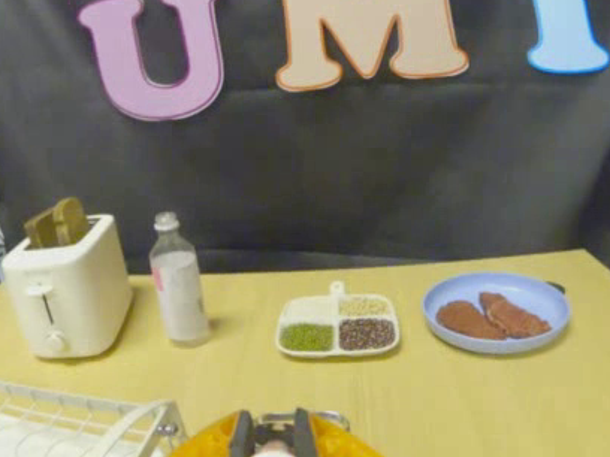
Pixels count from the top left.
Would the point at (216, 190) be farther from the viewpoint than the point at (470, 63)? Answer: Yes
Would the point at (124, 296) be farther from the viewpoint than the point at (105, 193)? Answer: No
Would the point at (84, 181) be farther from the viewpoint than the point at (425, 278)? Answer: Yes
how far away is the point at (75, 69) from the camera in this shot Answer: 0.927 metres
